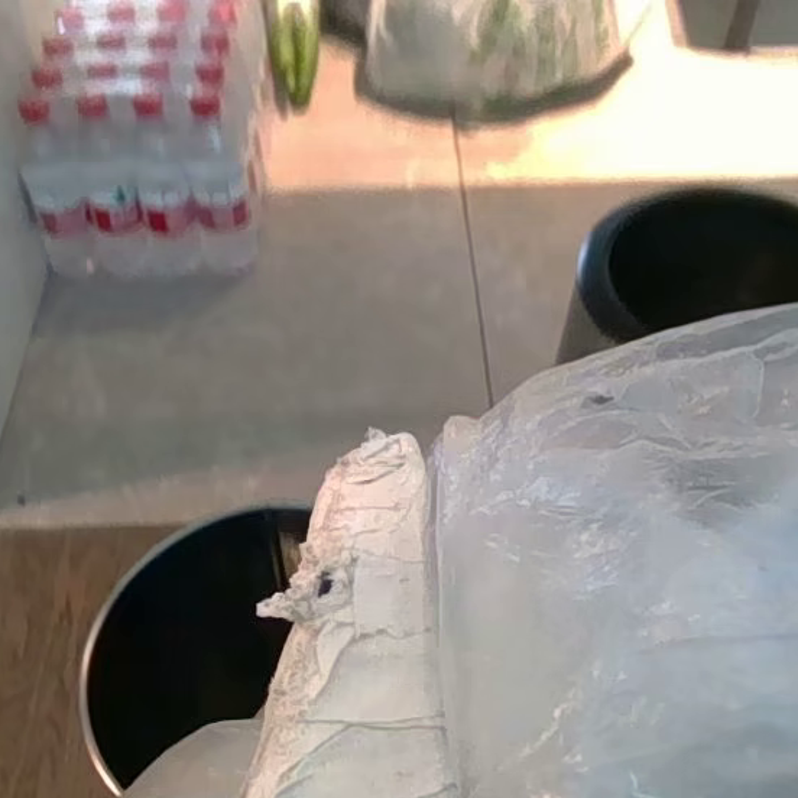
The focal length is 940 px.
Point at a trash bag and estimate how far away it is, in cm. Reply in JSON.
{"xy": [466, 55], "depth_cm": 124.4}
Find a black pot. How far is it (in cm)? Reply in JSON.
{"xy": [697, 255], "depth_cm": 70.4}
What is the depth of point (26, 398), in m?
1.017
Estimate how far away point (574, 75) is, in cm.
127.9
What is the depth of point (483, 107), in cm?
132.3
